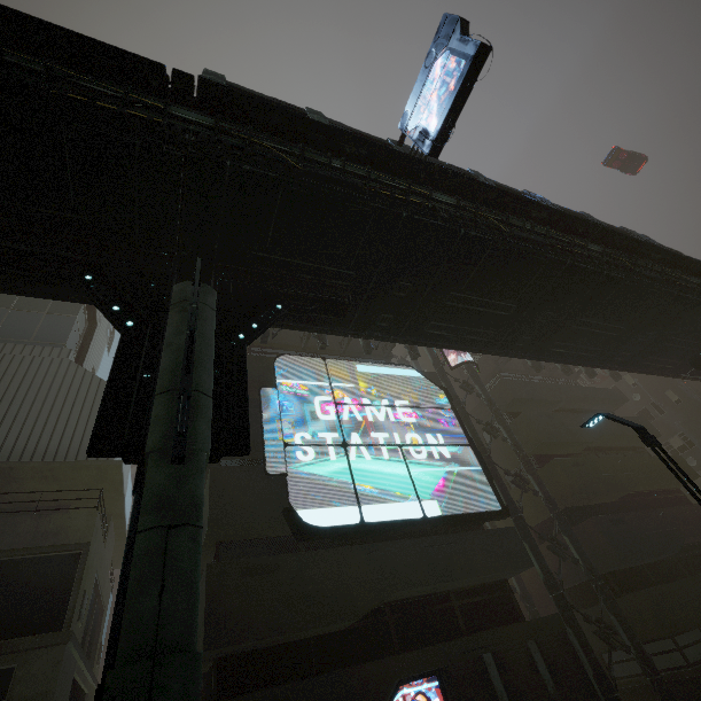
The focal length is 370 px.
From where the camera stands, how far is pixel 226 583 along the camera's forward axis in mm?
10308

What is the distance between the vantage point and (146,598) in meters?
3.46

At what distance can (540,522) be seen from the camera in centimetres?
2031

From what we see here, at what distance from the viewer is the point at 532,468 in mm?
19072

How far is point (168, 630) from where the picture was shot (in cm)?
336

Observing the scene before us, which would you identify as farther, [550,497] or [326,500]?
[550,497]

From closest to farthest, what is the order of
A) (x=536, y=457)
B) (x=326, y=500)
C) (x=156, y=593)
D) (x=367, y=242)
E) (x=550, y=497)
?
(x=156, y=593) → (x=367, y=242) → (x=326, y=500) → (x=550, y=497) → (x=536, y=457)

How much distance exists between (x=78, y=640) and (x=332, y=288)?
1561cm

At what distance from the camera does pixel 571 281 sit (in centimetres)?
1219

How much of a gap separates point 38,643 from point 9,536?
373cm

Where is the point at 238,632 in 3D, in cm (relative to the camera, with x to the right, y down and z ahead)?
(-295, 738, 964)

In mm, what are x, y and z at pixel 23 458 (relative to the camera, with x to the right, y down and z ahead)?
(-13083, 4291, 14529)

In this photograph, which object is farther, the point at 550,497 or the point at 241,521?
the point at 550,497

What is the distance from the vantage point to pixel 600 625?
564 inches

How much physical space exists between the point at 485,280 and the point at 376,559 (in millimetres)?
9730

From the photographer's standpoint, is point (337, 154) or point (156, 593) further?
point (337, 154)

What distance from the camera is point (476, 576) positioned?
13197 millimetres

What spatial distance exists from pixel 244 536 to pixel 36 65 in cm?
1277

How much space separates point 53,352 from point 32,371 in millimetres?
1358

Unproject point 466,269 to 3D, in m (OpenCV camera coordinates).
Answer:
(3.38, -2.40, 10.76)

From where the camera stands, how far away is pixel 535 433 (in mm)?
20587

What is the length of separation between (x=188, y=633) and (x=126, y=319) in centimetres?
539

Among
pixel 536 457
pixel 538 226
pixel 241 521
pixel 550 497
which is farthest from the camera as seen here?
pixel 536 457
